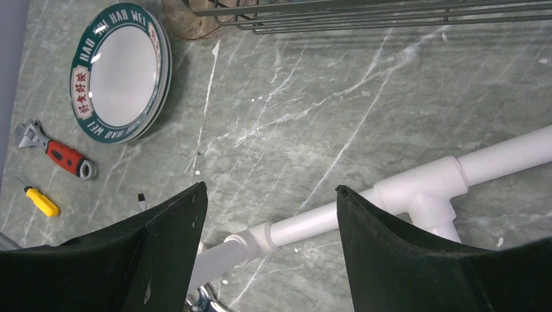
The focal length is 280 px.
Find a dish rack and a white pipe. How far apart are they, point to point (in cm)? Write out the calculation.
Dish rack: pixel (292, 21), depth ~ 32.3 cm
White pipe: pixel (524, 152), depth ~ 20.9 cm
Gap in the image plane ~ 22.7 cm
Depth gap = 32.3 - 20.9 = 11.4 cm
Straight-line distance = sqrt(gap in the image plane**2 + depth gap**2) = sqrt(22.7**2 + 11.4**2) = 25.4 cm
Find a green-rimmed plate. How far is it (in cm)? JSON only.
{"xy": [120, 71], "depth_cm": 42.1}
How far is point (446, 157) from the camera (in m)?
0.237
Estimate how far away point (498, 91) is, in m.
0.240
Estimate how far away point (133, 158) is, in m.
0.426
